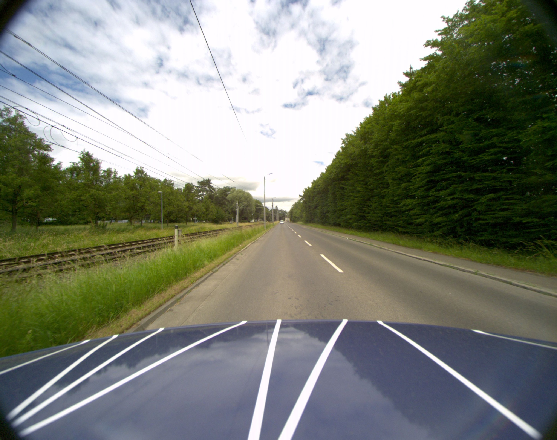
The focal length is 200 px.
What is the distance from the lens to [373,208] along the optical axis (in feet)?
65.1

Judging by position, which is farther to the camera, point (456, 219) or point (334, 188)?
point (334, 188)

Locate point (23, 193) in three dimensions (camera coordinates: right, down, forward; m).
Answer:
(-20.08, -2.22, 15.33)

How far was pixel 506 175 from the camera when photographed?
26.8 feet

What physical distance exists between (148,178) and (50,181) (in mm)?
14649

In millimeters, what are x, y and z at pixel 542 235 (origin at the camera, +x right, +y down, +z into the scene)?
(9637, 500, 7170)

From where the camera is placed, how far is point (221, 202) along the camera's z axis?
73249mm

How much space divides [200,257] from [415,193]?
13.5 metres

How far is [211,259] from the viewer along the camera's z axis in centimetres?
765

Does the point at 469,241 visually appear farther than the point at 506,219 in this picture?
Yes

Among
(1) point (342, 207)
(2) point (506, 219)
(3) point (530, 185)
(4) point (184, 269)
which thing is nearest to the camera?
(4) point (184, 269)

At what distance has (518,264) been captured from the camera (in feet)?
20.5

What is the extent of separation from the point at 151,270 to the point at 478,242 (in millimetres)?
13301

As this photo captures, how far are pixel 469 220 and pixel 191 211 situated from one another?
149 ft

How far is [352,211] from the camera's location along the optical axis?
22064mm

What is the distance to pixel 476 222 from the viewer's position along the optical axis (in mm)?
9682

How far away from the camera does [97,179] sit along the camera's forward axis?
22.5m

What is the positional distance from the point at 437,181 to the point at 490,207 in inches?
112

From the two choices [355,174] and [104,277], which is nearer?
[104,277]

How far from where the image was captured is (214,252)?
8.61 meters

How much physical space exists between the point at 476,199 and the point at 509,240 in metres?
2.07

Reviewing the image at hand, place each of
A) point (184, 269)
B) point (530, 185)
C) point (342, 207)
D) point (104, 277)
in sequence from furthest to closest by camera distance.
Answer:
point (342, 207) → point (530, 185) → point (184, 269) → point (104, 277)

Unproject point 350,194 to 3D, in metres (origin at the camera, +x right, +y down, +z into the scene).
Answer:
(8.79, -3.37, 24.11)
